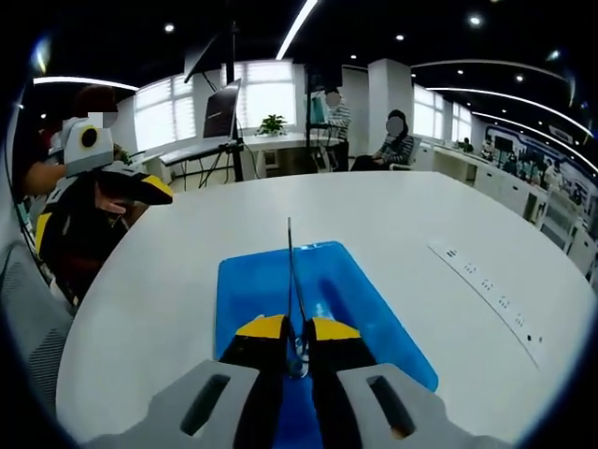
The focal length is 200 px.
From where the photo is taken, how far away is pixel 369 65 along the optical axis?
2.98 metres

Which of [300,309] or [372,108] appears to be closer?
[300,309]

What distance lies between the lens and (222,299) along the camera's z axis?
0.14 metres

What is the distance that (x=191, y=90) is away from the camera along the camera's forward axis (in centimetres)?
295.5

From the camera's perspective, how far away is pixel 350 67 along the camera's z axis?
3.27 meters

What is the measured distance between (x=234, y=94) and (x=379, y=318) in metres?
0.76

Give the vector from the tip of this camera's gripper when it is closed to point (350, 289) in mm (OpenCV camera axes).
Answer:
(42, -6, 45)

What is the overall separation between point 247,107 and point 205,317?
4292 millimetres

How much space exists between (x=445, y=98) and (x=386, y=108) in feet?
9.87

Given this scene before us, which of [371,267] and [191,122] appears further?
[191,122]

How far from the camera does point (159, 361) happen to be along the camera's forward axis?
0.12 m

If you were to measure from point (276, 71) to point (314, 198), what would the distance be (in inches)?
167.73

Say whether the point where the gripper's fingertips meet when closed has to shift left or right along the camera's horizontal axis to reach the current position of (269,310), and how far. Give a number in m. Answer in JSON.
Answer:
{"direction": "left", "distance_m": 0.035}

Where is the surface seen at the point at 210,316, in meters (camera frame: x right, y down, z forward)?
(-0.093, 0.092, 0.175)

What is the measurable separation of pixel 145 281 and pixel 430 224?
50.2cm

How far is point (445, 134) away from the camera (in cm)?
410.6

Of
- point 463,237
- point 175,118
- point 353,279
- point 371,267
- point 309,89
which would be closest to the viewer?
point 353,279

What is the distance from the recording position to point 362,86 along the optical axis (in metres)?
3.52

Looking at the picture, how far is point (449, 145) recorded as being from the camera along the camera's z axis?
384.0 centimetres

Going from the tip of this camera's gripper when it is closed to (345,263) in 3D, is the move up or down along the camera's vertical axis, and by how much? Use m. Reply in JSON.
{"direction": "up", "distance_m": 0.028}

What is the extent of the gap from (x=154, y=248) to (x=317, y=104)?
168.4 cm

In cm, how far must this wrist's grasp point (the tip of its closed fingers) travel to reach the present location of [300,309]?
5.6

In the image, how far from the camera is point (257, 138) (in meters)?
2.38

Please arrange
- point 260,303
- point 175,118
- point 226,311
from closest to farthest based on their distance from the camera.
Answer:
point 226,311 → point 260,303 → point 175,118

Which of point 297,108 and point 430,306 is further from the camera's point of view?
point 297,108

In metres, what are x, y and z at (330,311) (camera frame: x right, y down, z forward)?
(0.030, 0.082, 0.182)

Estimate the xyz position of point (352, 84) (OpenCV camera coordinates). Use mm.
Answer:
(1181, -3245, 3477)
